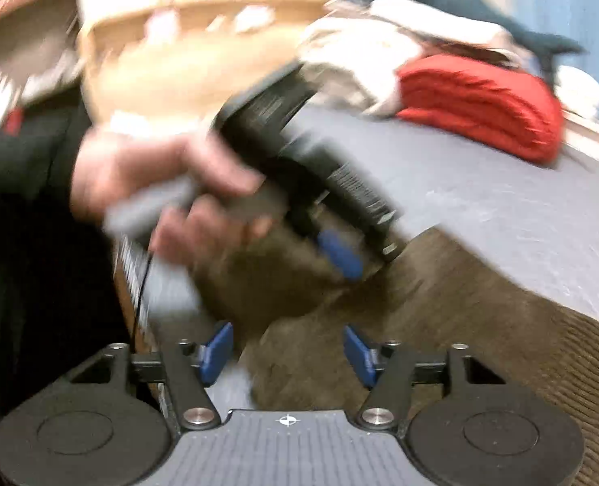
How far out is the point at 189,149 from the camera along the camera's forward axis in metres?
0.198

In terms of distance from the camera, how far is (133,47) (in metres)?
0.874

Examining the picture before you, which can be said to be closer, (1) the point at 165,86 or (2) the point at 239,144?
(2) the point at 239,144

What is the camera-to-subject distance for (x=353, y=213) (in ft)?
0.679

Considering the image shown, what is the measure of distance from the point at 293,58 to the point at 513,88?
40.21 inches

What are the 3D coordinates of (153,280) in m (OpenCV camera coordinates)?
(-0.212, 0.052, 0.405)

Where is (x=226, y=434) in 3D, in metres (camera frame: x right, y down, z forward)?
(-0.014, 0.038, 0.051)

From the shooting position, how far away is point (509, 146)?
732 mm

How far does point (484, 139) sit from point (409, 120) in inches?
11.91

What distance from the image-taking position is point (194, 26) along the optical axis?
97.1cm

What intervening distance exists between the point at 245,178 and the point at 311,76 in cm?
132.1

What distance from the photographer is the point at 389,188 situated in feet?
1.928

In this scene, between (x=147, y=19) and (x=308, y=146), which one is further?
(x=147, y=19)

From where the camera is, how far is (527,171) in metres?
0.634

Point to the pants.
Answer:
(474, 310)

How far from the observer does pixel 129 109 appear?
98.9cm

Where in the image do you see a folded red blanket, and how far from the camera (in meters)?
[482,104], 0.728 meters

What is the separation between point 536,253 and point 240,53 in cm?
131.2

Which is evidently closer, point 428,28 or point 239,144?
point 239,144
